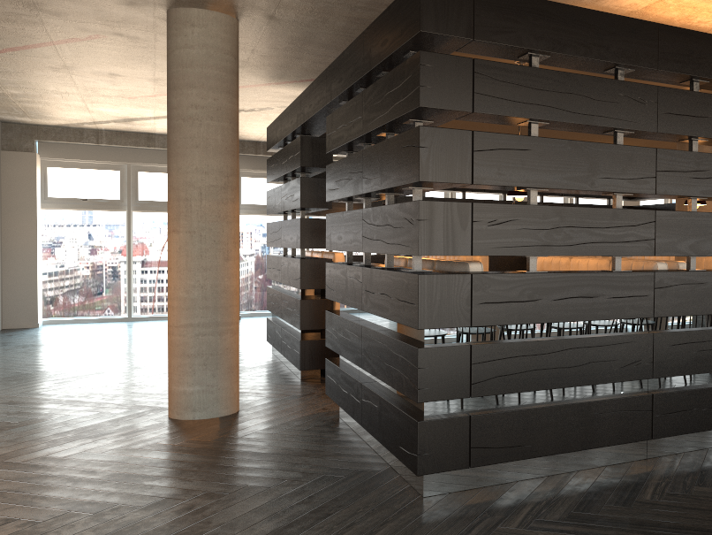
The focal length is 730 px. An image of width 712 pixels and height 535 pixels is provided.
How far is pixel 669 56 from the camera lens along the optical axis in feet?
13.9

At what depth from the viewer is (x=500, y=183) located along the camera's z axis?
402cm

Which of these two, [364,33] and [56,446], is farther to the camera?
[56,446]

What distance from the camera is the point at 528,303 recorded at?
4.08 meters

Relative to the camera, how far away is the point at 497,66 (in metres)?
3.99

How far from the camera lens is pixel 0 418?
6723mm

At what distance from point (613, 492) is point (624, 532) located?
556 mm

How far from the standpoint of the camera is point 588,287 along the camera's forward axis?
4.16 metres

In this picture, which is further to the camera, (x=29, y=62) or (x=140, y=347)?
(x=140, y=347)

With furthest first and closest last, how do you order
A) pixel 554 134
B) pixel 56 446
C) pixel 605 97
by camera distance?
1. pixel 554 134
2. pixel 56 446
3. pixel 605 97

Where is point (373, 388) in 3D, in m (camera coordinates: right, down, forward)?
(0.12, 0.78, 4.93)

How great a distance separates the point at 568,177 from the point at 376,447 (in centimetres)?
216

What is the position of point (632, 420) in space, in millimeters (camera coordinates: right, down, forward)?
(1640, 949, 4262)

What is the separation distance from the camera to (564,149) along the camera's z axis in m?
4.10

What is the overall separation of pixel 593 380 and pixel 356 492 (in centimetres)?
145

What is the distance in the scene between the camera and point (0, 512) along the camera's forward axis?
4426 millimetres

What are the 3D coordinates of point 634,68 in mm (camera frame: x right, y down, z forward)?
(1642, -1229, 4241)

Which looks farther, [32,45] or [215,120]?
[32,45]

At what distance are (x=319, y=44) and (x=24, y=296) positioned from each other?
8.22m

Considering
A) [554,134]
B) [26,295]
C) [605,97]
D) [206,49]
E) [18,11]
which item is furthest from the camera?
[26,295]

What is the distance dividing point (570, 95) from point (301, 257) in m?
4.37

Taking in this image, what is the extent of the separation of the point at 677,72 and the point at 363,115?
207 cm

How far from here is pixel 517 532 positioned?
11.2 ft
